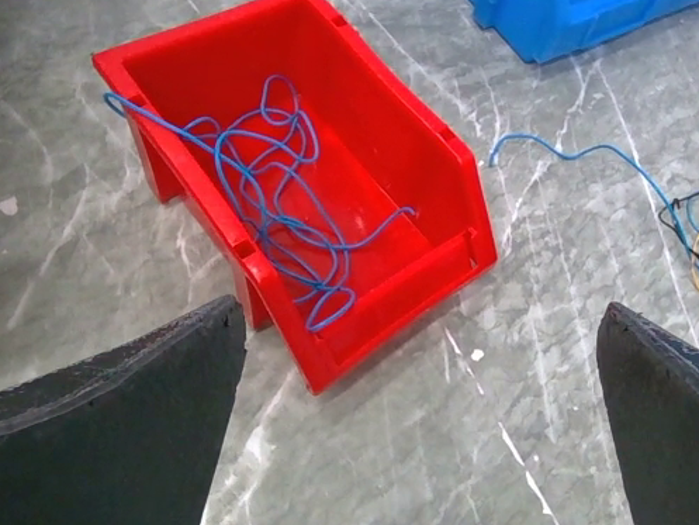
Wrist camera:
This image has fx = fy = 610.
1. Is point (649, 224) farther from the camera than the red bin at (447, 175), or is it the other way around?
point (649, 224)
2. Is point (107, 487) farther from the camera than point (376, 477), or is it the other way around?
point (376, 477)
3. Is point (304, 92) farther from the camera than point (30, 510), or is it the other way around?
point (304, 92)
